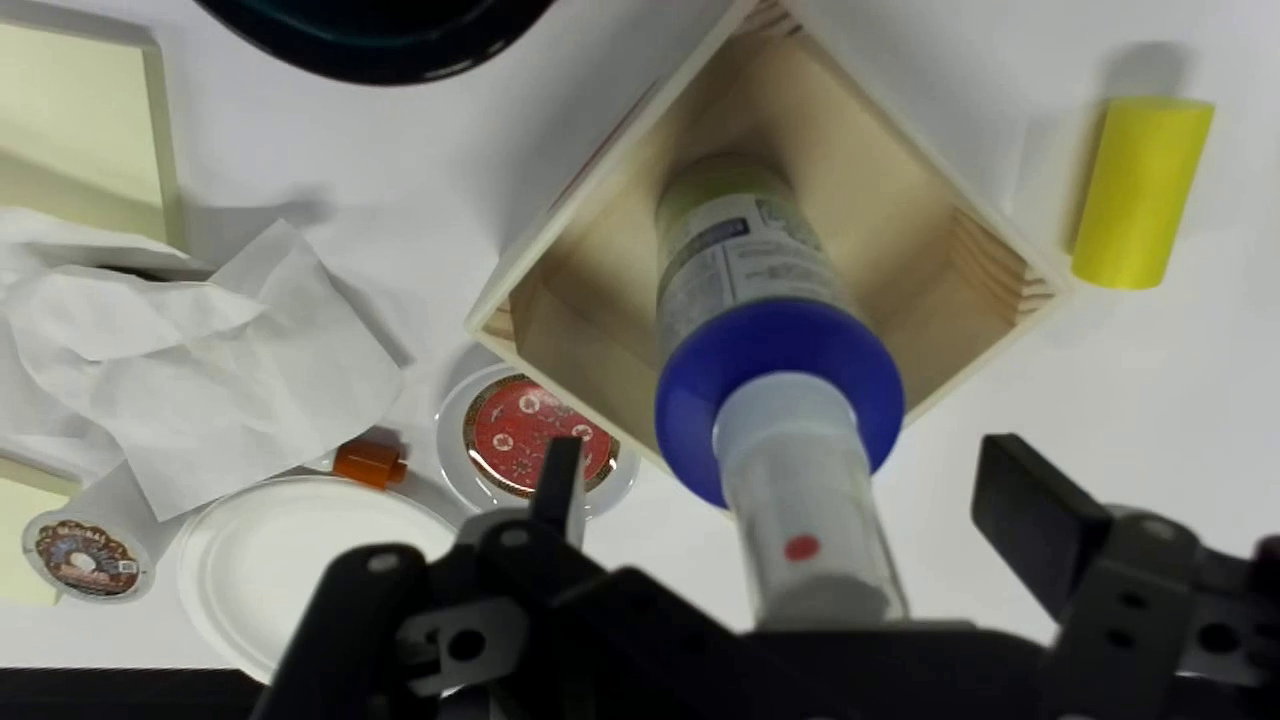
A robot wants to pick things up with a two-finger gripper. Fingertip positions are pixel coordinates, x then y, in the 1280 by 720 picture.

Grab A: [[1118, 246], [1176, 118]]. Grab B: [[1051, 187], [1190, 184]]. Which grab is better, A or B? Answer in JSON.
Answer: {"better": "B", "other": "too_narrow"}

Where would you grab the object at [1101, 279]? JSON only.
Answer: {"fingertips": [[1071, 293], [1149, 59]]}

